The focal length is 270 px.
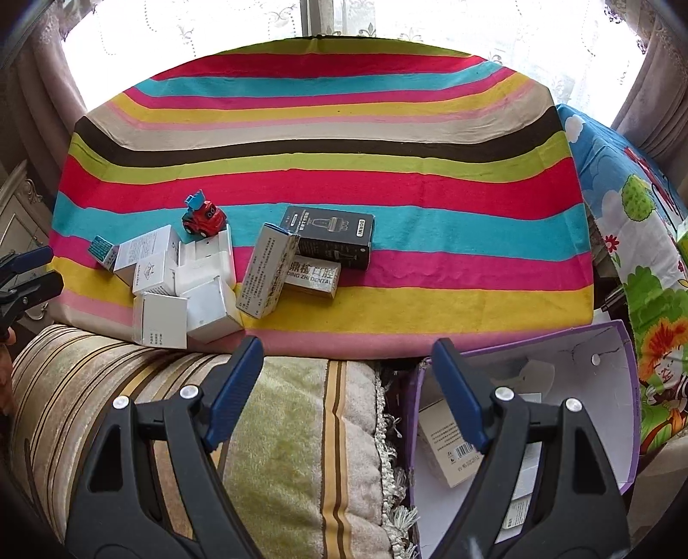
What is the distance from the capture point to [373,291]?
242 mm

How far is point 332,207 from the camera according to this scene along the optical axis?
0.301 m

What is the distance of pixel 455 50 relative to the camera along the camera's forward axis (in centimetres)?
43.8

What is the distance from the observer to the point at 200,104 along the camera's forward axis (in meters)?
0.439

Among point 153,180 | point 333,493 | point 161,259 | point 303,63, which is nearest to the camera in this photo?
point 333,493

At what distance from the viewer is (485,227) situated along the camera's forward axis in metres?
0.286

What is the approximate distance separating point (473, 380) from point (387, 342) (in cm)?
14.1

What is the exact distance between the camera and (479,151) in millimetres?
360

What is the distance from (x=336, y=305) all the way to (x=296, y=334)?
44mm

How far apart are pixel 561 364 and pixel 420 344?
0.281 meters

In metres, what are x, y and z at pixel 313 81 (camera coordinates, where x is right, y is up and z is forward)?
(-0.078, 0.411, 0.479)

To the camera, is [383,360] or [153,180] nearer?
[383,360]

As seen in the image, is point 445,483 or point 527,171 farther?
point 527,171

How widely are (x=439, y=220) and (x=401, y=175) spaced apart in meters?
0.089

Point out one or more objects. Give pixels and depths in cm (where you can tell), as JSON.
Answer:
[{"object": "purple box", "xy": [619, 344]}, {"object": "black box", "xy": [333, 237], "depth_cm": 22.6}, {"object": "cartoon-print cloth", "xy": [645, 241]}, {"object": "striped cushion", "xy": [301, 430], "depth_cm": 13.3}]

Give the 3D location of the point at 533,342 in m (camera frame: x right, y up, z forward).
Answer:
(0.180, -0.073, 0.205)

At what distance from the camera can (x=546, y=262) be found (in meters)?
0.258

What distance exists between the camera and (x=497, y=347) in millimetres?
199
